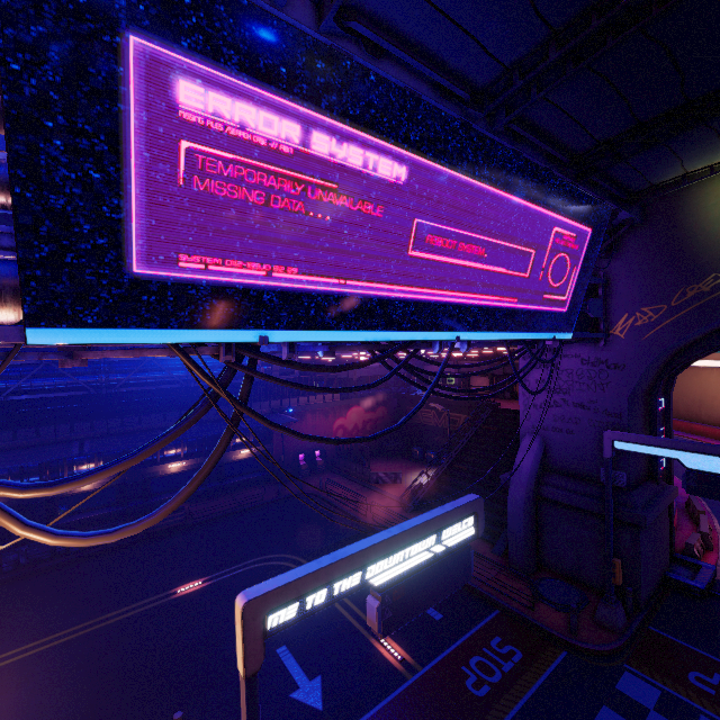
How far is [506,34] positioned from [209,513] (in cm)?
2700

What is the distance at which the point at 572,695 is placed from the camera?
1098 cm

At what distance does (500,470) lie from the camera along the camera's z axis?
23344mm

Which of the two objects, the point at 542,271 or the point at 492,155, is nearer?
the point at 492,155

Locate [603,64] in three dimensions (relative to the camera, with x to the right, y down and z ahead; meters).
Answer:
(4.53, -5.49, 6.70)

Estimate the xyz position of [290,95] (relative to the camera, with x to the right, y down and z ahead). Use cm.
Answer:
(-96, -369, 501)

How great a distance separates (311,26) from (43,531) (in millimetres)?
8065

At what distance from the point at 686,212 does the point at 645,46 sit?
9.35 meters

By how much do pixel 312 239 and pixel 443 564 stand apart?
6.56m

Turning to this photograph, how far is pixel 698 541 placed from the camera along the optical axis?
17594 mm

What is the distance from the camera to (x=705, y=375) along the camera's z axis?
39.6 meters

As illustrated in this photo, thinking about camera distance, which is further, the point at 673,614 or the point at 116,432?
the point at 116,432

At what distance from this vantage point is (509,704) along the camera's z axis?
424 inches

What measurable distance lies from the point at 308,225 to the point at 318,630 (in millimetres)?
15000

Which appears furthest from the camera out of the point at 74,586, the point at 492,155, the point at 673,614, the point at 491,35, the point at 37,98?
the point at 74,586

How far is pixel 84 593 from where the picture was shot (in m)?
16.5

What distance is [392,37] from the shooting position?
5.66 meters

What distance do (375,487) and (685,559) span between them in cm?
1761

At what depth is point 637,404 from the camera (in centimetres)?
1510

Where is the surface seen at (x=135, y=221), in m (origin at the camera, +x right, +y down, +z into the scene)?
(-2.76, -1.71, 4.43)

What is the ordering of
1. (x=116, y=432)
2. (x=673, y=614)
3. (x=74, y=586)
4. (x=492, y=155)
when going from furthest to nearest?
(x=116, y=432)
(x=74, y=586)
(x=673, y=614)
(x=492, y=155)

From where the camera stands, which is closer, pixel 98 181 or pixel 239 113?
pixel 98 181

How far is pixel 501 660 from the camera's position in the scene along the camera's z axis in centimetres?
1227
